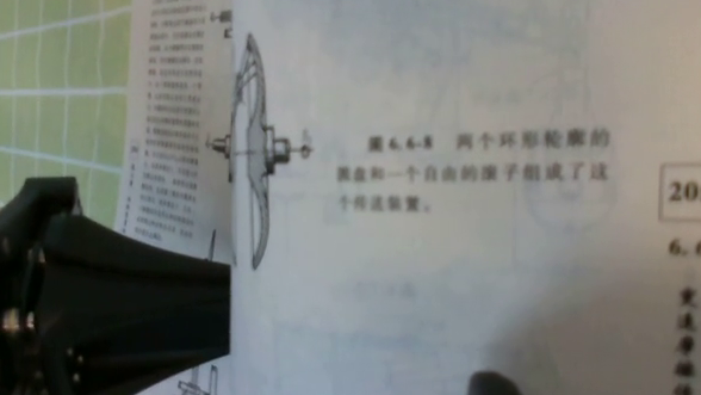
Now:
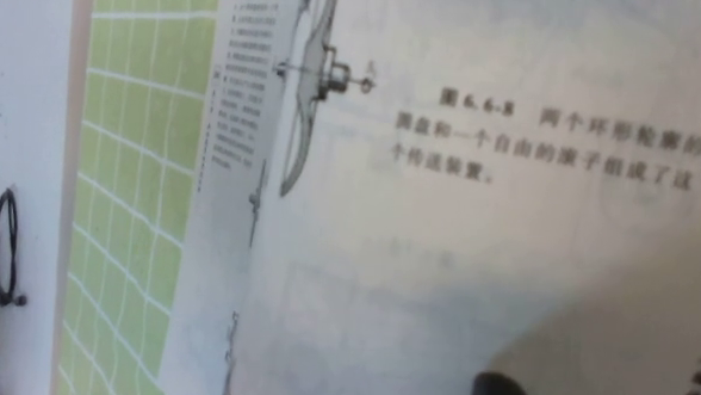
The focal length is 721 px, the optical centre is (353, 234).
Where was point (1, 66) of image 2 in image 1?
out of view
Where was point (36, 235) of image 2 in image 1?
out of view
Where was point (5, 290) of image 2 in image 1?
out of view
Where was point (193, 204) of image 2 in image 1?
hidden
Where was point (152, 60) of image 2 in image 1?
[63, 136]
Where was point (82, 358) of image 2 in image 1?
out of view
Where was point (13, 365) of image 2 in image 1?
out of view
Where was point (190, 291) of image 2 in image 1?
hidden
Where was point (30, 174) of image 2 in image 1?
out of view
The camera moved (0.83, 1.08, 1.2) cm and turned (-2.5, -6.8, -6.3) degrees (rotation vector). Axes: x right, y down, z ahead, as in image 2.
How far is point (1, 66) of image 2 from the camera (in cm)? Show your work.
Match in image 1: out of view, so can't triangulate
Depth by eye ≈ 81.6 cm
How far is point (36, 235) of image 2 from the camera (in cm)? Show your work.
Match in image 1: out of view, so can't triangulate
Depth by eye ≈ 67.3 cm
